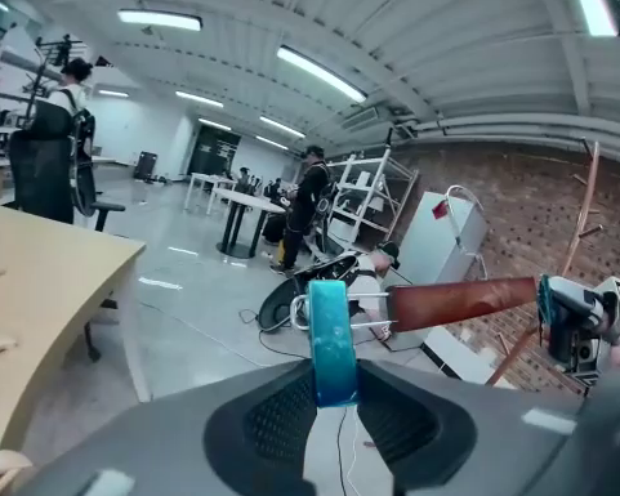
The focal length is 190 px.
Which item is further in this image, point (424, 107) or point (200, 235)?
point (200, 235)

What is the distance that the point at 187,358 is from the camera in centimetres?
104.3

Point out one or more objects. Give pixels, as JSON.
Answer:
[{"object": "teal clip", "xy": [335, 340]}]

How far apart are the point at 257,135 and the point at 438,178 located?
4.728m

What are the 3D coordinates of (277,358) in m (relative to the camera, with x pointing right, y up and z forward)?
(-0.251, -0.805, 1.299)

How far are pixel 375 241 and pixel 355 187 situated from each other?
3.069ft

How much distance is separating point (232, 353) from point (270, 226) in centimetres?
273.3

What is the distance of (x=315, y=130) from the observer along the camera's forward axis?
4562 millimetres

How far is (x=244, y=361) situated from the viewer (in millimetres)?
1190

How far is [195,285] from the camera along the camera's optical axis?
1.785 meters

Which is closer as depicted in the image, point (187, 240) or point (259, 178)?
point (187, 240)

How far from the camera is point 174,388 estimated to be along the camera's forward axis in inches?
32.67

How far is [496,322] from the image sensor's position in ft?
4.011

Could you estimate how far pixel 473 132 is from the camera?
5.214 ft

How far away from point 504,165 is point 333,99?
116.22 inches

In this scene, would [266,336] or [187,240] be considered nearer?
[266,336]

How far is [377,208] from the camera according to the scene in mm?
2658

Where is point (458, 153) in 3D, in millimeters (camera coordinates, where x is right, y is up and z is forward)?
(1858, 1263, 1983)
